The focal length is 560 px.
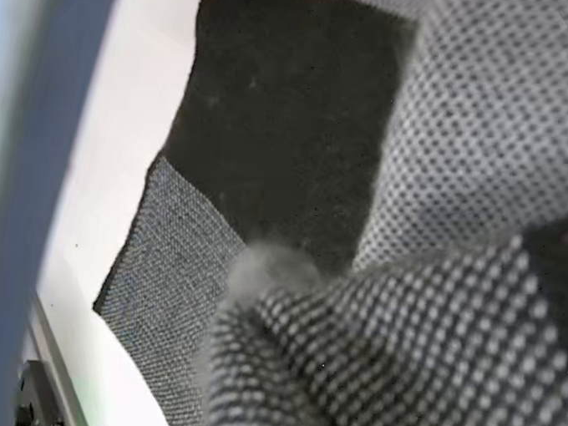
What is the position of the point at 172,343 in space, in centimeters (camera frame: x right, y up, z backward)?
(-4.0, -4.5, -19.9)

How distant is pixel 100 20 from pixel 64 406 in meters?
0.327

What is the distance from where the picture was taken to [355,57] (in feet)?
0.481

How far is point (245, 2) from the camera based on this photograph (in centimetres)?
20.1

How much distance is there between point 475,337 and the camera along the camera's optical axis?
6.4 cm

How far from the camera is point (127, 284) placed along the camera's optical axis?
0.233m

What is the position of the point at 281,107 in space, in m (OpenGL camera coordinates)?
(0.000, 0.027, -0.170)

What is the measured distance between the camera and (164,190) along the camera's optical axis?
22.2cm

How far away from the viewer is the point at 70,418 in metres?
0.314

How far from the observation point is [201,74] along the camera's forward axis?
0.702ft

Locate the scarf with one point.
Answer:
(532,161)

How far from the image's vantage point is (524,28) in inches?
3.29
